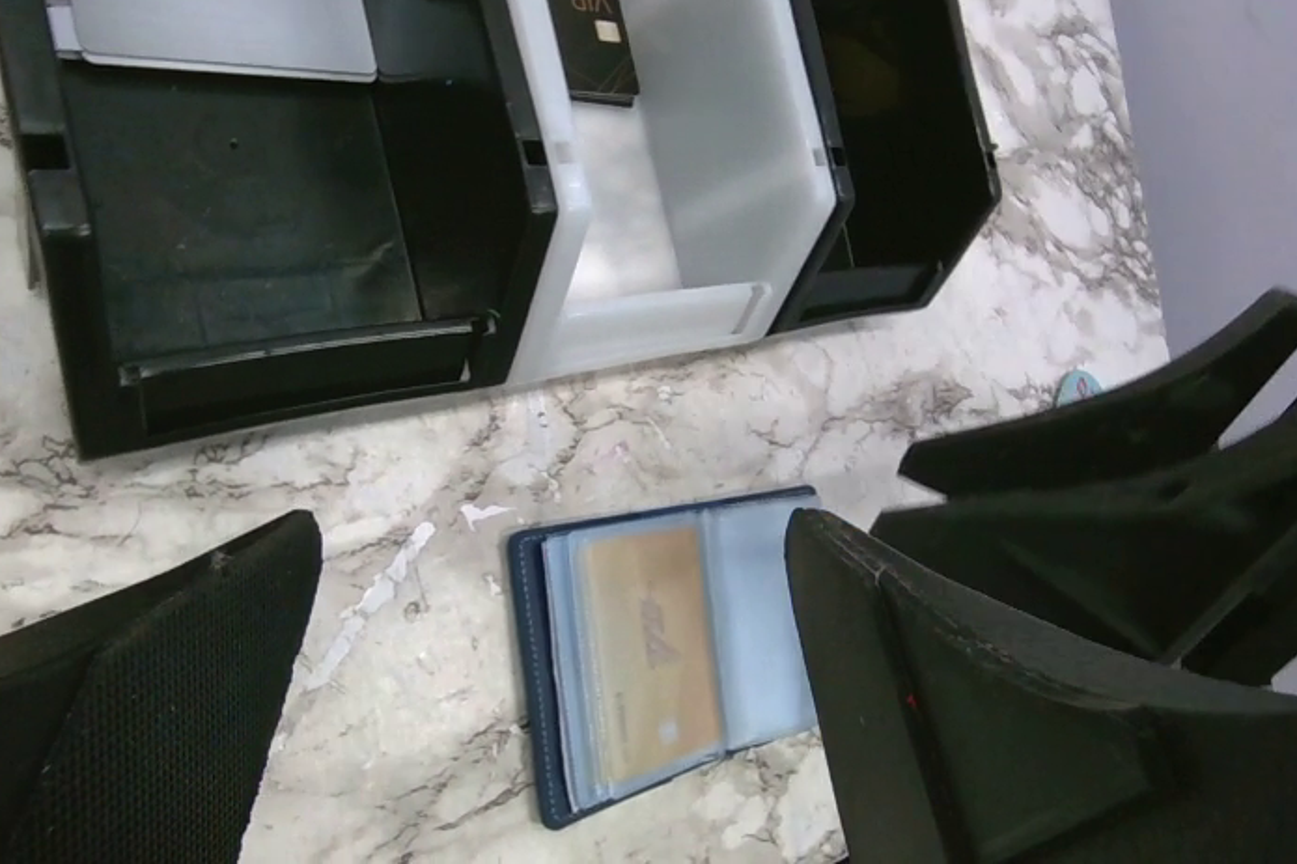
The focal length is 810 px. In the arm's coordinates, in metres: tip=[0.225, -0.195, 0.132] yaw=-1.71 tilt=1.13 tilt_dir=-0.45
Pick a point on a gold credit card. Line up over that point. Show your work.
Gold credit card: pixel (646, 616)
Going straight down, the gripper lands at: (341, 541)
Offset right in the image ≈ 0.112 m
Offset up in the image ≈ -0.027 m
Image right, in the arm's axes = (cos(yaw), sin(yaw)) = (cos(-1.71), sin(-1.71)) = (-0.139, -0.990)
Image up, in the arm's axes = (-sin(yaw), cos(yaw)) = (0.990, -0.139)
Move = offset right * image right + offset up * image up = 0.112 * (-0.139, -0.990) + (-0.027) * (0.990, -0.139) = (-0.042, -0.107) m
New position = tip + move = (0.225, -0.195) + (-0.042, -0.107) = (0.183, -0.302) m
Length of the move = sqrt((-0.042)^2 + (-0.107)^2) = 0.115 m
Already lined up (within 0.02 m)? 0.115 >= 0.02, so no
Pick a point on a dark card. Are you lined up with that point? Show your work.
Dark card: pixel (592, 62)
Going straight down, the gripper lands at: (341, 541)
Offset right in the image ≈ 0.090 m
Offset up in the image ≈ 0.193 m
Image right, in the arm's axes = (cos(yaw), sin(yaw)) = (cos(-1.71), sin(-1.71)) = (-0.139, -0.990)
Image up, in the arm's axes = (-sin(yaw), cos(yaw)) = (0.990, -0.139)
Move = offset right * image right + offset up * image up = 0.090 * (-0.139, -0.990) + 0.193 * (0.990, -0.139) = (0.179, -0.116) m
New position = tip + move = (0.225, -0.195) + (0.179, -0.116) = (0.404, -0.311) m
Length of the move = sqrt(0.179^2 + (-0.116)^2) = 0.213 m
Lined up (within 0.02 m)? 0.213 >= 0.02, so no
